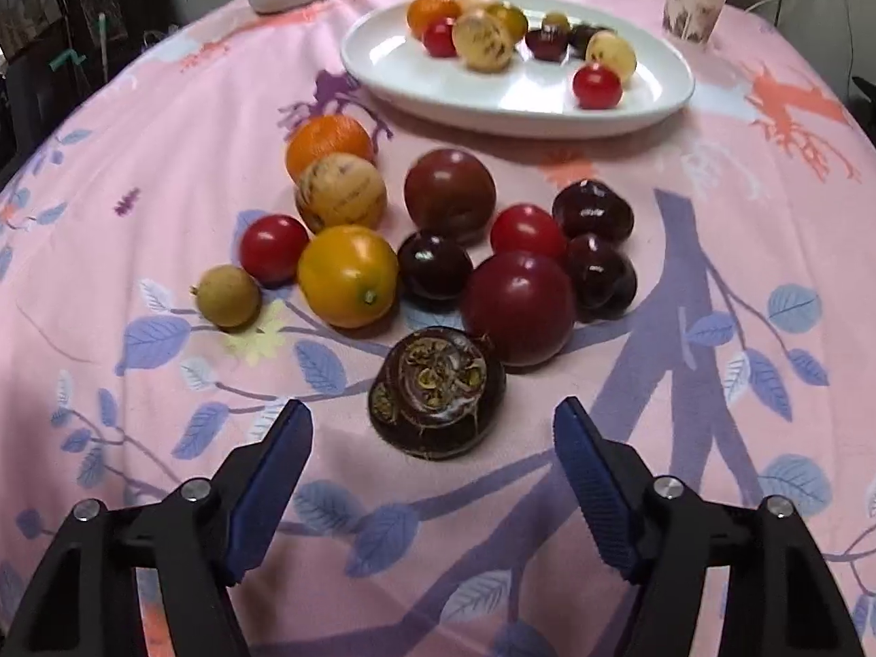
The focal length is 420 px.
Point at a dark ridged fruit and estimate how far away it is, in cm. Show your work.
Pixel: (435, 392)
Endpoints: (405, 453), (468, 334)
Size in pixels = sqrt((468 - 405)^2 + (453 - 334)^2) = 135 px
Actual size ≈ 4.1 cm
Distance from the camera = focal length * actual size / size in pixels = 420 * 4.1 / 135 = 12.8 cm
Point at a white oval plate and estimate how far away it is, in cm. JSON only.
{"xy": [507, 87], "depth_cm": 25.6}
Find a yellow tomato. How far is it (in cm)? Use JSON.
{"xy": [347, 275], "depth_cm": 14.0}
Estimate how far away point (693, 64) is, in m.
0.29
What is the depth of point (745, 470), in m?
0.11
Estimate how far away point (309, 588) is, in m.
0.10
